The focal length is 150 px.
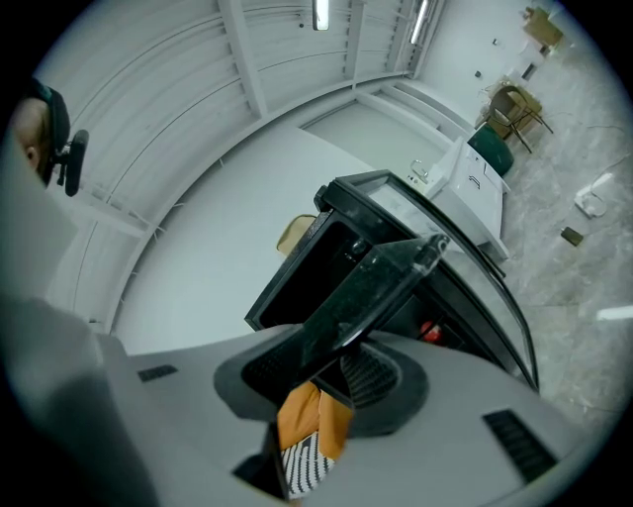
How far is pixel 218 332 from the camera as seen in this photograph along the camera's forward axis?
97.6 centimetres

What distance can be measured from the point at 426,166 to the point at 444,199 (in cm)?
118.3

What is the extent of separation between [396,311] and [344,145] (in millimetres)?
1943

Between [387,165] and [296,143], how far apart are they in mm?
1079

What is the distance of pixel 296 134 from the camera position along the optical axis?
4.839ft

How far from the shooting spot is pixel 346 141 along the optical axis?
65.57 inches

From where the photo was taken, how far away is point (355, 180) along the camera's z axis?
25.6 centimetres

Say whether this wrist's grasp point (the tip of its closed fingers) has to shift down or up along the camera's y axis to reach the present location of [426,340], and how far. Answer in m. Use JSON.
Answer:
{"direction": "down", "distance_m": 0.289}

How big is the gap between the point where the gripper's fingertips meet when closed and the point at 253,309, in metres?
0.291

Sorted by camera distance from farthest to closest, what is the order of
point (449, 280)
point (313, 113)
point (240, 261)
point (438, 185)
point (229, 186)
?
point (313, 113) → point (229, 186) → point (240, 261) → point (438, 185) → point (449, 280)

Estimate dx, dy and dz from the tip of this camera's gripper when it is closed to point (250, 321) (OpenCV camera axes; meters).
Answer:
(-0.171, 0.122, 0.232)

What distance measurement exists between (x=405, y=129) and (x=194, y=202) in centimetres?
310.3

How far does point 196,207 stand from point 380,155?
7.224ft

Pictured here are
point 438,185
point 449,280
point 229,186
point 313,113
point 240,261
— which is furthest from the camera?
point 313,113

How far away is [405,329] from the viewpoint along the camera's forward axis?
0.510 metres

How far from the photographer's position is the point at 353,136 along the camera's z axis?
1.700 meters

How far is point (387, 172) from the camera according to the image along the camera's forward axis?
17.28 inches

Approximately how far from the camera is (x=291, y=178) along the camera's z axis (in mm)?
1289

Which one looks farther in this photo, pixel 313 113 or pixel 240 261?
pixel 313 113

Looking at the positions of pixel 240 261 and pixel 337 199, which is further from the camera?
pixel 240 261

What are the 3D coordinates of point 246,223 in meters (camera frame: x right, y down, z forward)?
(-0.637, -0.249, 1.193)

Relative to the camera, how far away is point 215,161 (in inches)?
55.88

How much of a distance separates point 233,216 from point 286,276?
3.995ft

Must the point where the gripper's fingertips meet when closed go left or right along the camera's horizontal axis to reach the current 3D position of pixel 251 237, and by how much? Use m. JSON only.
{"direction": "left", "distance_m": 0.563}

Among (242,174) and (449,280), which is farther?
(242,174)

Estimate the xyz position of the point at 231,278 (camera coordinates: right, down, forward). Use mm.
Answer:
(-711, 212, 1080)

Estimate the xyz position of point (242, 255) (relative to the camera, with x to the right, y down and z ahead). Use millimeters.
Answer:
(-630, 30, 1123)
